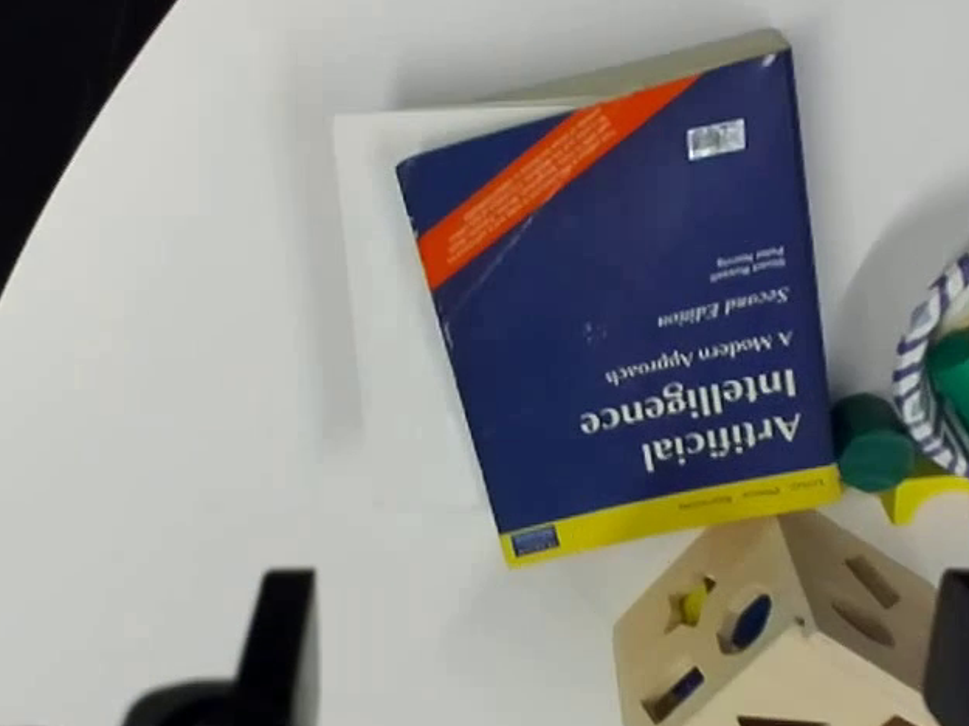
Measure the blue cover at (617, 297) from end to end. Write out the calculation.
Actual size ≈ 18.2 cm
Edges: (444, 334), (811, 257)
Size in the image = √((811 − 444)² + (334 − 257)²) = 375 px
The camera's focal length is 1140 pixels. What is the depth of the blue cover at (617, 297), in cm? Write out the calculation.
Distance = focal length × actual size / size in the image = 1140 × 18.2 / 375 = 55.3 cm
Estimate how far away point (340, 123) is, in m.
0.532
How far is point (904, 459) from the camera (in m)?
0.603
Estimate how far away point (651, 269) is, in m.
0.554
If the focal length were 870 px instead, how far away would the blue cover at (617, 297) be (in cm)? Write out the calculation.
Distance = focal length × actual size / size in the image = 870 × 18.2 / 375 = 42.2 cm
